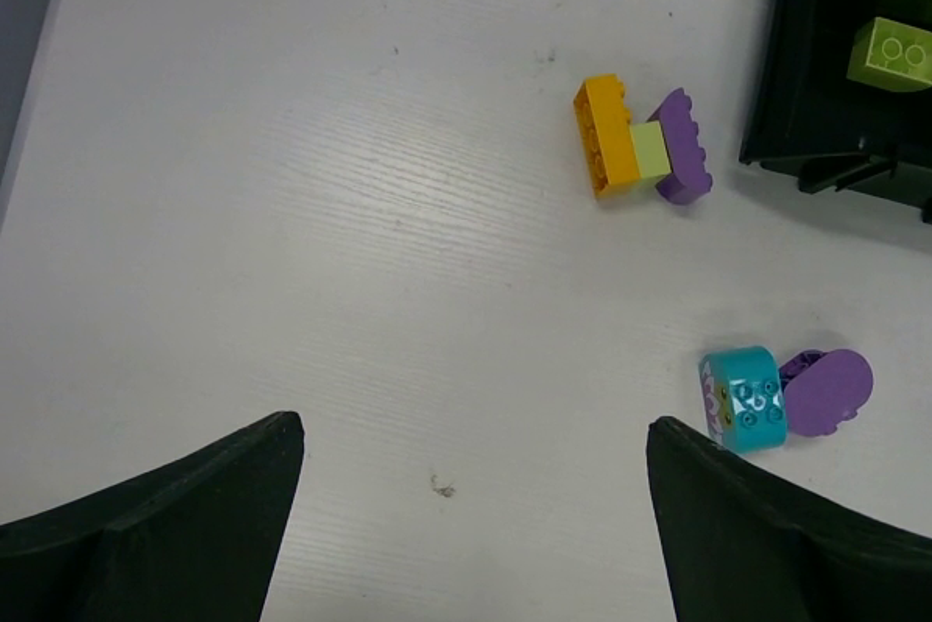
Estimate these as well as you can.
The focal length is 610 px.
If the left side of the image is trimmed away right up to the gripper, is the purple brick at (688, 183) removed? -> no
Which side of the image has the purple brick at (688, 183) in it, right or left? -> right
